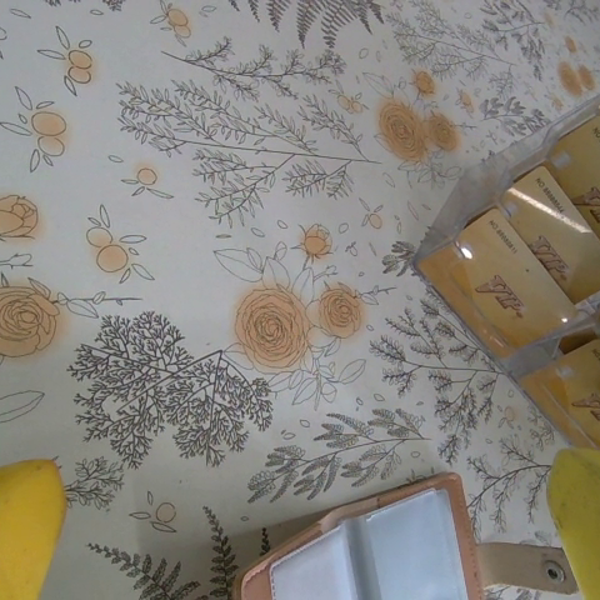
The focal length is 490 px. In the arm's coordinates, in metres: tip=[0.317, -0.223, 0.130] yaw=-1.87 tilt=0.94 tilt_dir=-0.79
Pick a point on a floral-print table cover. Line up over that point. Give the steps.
Floral-print table cover: pixel (164, 205)
Going straight down, the gripper lands at: (142, 478)
Offset right in the image ≈ -0.002 m
Offset up in the image ≈ 0.115 m
Image right, in the arm's axes = (cos(yaw), sin(yaw)) = (cos(-1.87), sin(-1.87)) = (-0.295, -0.956)
Image up, in the arm's axes = (-sin(yaw), cos(yaw)) = (0.956, -0.295)
Move = offset right * image right + offset up * image up = -0.002 * (-0.295, -0.956) + 0.115 * (0.956, -0.295) = (0.111, -0.032) m
New position = tip + move = (0.317, -0.223) + (0.111, -0.032) = (0.428, -0.255) m
Length of the move = sqrt(0.111^2 + (-0.032)^2) = 0.116 m
Lined up to begin with (within 0.02 m)? 0.116 >= 0.02, so no
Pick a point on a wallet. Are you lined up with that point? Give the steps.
Wallet: pixel (400, 544)
Going straight down, the gripper lands at: (142, 478)
Offset right in the image ≈ 0.121 m
Offset up in the image ≈ -0.031 m
Image right, in the arm's axes = (cos(yaw), sin(yaw)) = (cos(-1.87), sin(-1.87)) = (-0.295, -0.956)
Image up, in the arm's axes = (-sin(yaw), cos(yaw)) = (0.956, -0.295)
Move = offset right * image right + offset up * image up = 0.121 * (-0.295, -0.956) + (-0.031) * (0.956, -0.295) = (-0.065, -0.107) m
New position = tip + move = (0.317, -0.223) + (-0.065, -0.107) = (0.252, -0.330) m
Length of the move = sqrt((-0.065)^2 + (-0.107)^2) = 0.125 m
Lined up (within 0.02 m)? 0.125 >= 0.02, so no
